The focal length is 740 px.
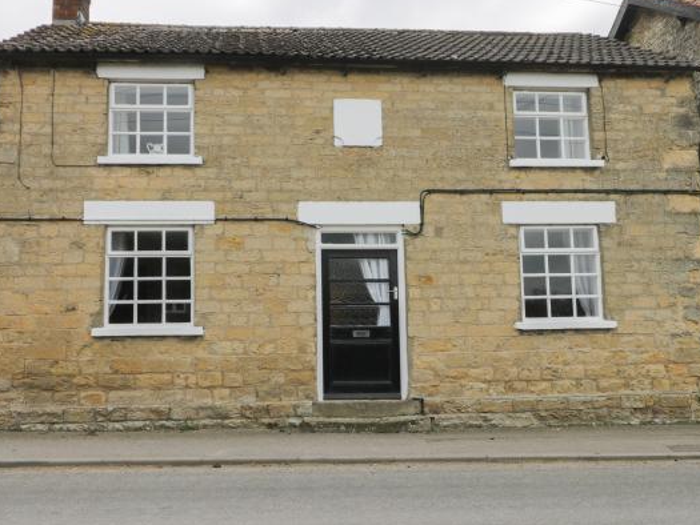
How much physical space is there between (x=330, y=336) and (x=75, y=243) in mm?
4096

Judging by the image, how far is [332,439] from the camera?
33.3 feet

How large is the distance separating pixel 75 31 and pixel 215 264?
5.70m

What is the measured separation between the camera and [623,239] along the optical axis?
39.5ft

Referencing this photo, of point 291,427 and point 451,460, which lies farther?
point 291,427

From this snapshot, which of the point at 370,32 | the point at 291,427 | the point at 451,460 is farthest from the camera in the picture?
the point at 370,32

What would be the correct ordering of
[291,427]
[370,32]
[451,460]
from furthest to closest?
1. [370,32]
2. [291,427]
3. [451,460]

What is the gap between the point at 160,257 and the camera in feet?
36.7

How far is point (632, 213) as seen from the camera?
12126 millimetres

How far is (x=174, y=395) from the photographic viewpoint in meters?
10.9

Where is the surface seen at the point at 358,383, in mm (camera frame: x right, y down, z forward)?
(119, 1852, 11433)

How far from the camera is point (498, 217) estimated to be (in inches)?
465

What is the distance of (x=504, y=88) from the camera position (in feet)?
40.1

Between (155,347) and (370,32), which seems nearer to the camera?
(155,347)

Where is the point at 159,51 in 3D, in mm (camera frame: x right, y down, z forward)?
(-2912, -3226, 11263)

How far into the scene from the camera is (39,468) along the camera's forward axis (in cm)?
836

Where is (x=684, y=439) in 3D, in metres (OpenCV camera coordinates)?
(4.52, 2.39, 10.31)

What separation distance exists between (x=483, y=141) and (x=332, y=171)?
8.12ft

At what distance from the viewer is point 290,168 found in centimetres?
1155

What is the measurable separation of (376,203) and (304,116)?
5.86 ft

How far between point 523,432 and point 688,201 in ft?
15.5

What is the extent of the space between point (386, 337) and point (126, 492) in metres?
5.35
